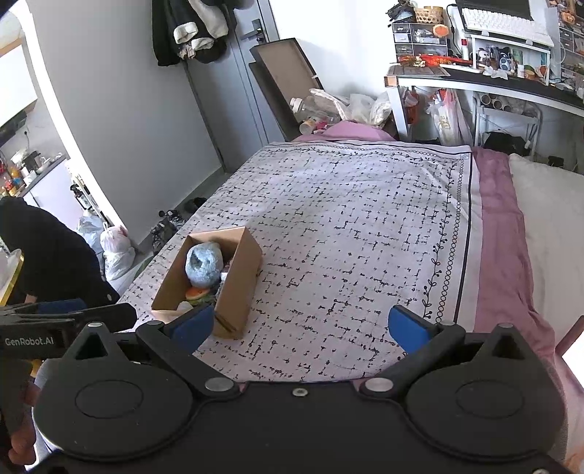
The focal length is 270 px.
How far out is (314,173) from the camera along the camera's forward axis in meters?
0.797

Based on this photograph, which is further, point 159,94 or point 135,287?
point 159,94

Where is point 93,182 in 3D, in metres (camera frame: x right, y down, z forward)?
(-1.182, -0.331, 1.206)

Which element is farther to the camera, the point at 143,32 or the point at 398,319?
the point at 143,32

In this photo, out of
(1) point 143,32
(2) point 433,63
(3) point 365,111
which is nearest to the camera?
(2) point 433,63

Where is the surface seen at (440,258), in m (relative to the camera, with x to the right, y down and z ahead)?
(0.262, 0.034, 0.462)

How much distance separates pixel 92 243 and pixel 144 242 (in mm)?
367

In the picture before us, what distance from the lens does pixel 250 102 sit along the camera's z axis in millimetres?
1534

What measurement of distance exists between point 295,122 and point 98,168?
3.668ft

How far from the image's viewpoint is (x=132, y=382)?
4.9 centimetres

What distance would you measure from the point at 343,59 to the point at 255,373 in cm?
134.8

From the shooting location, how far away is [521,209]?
0.479 metres

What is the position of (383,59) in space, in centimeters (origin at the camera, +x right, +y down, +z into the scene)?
(38.7, -84.0, 102.3)

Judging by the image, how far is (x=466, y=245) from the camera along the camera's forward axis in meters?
0.466

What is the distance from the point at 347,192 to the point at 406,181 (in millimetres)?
157

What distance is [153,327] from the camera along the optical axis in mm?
82

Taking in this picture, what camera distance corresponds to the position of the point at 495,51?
658mm

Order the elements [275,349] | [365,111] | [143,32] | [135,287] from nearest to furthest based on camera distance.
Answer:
[275,349]
[135,287]
[365,111]
[143,32]

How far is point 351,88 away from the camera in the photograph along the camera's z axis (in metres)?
1.211

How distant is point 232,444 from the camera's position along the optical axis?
0.126 feet

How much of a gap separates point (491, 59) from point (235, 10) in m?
1.316

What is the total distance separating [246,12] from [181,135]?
0.937 metres
